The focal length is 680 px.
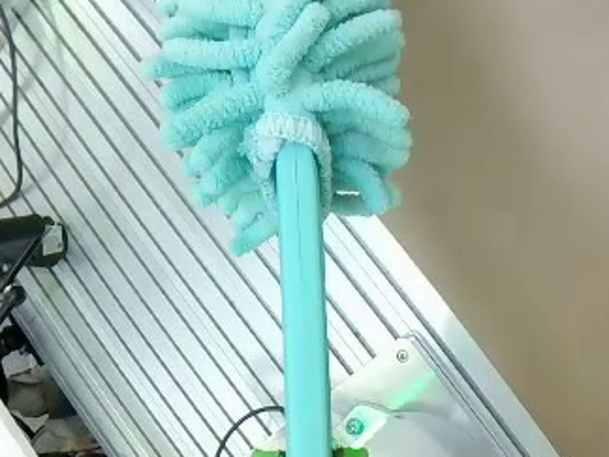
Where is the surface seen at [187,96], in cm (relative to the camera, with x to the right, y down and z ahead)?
(-2.9, -3.3, 16.7)

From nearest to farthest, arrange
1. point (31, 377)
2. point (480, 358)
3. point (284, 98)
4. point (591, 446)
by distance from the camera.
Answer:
point (284, 98), point (591, 446), point (480, 358), point (31, 377)

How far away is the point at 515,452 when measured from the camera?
0.563 m

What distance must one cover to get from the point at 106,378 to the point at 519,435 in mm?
470

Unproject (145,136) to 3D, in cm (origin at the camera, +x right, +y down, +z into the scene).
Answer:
(-16.5, -9.8, 69.2)

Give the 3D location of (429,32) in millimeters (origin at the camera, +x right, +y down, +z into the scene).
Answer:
(80, -126, 420)

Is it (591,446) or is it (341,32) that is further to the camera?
(591,446)

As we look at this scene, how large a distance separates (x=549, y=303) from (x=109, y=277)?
0.497m

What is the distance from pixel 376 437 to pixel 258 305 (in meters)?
0.180

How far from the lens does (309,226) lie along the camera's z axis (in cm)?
14.5

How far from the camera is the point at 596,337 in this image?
1.306ft

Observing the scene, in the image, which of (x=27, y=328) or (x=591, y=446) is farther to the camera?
(x=27, y=328)

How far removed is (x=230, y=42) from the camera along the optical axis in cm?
16.1

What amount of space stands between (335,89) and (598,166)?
11.40 inches

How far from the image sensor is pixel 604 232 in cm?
39.0

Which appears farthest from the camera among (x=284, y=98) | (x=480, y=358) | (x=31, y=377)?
(x=31, y=377)

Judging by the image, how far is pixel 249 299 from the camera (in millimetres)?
664

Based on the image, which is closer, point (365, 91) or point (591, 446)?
point (365, 91)

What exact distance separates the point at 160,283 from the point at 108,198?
112 millimetres

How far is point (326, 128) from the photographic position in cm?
16.1

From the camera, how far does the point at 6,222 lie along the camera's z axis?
593 mm

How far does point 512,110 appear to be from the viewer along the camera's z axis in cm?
40.5

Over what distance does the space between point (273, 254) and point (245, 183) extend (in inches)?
18.75
